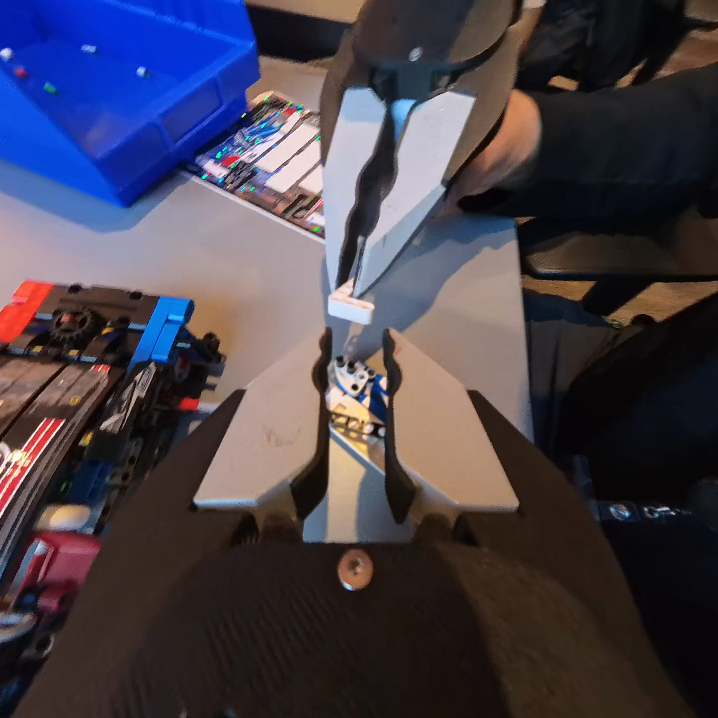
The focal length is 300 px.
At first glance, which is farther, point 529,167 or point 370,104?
point 529,167

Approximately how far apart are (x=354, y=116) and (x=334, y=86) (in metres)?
0.023

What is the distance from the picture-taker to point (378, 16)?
0.145 metres

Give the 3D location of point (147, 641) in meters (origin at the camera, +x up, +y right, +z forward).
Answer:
(-0.040, -0.030, 0.042)

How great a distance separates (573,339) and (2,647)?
0.450m

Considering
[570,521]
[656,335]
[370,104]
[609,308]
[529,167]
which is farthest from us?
[609,308]

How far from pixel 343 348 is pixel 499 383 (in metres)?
0.111

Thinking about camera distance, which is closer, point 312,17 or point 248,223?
point 248,223

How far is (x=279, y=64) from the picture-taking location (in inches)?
14.50

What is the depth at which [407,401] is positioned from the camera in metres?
0.090

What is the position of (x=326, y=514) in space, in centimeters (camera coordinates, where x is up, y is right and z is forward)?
(-8.6, -1.8, 16.7)

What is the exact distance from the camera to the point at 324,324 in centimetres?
21.9

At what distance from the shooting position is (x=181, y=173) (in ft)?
0.902

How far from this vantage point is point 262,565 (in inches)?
1.98

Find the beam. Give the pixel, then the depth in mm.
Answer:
(349,305), 140 mm

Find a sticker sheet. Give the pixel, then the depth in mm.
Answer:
[272, 155], 295 mm

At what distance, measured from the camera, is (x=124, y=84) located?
323 mm

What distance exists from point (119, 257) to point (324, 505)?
0.776 feet

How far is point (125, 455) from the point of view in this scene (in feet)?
0.503

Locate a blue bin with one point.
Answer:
(116, 97)
